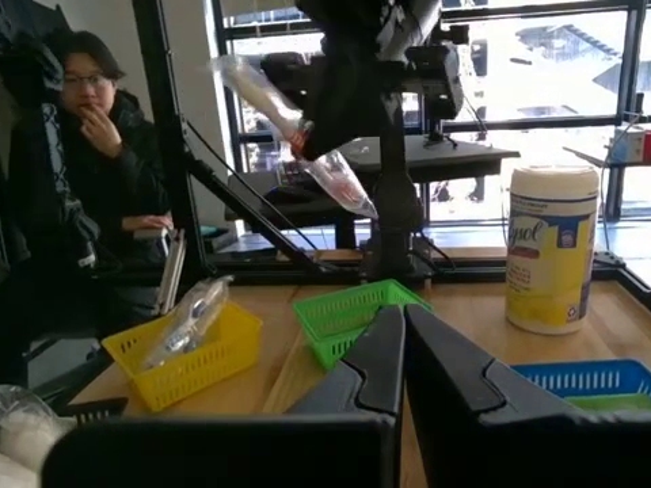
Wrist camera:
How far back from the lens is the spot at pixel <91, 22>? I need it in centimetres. 309.3
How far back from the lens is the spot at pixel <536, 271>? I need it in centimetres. 52.2
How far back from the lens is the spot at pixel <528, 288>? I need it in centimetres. 53.6
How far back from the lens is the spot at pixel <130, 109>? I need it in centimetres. 149.5
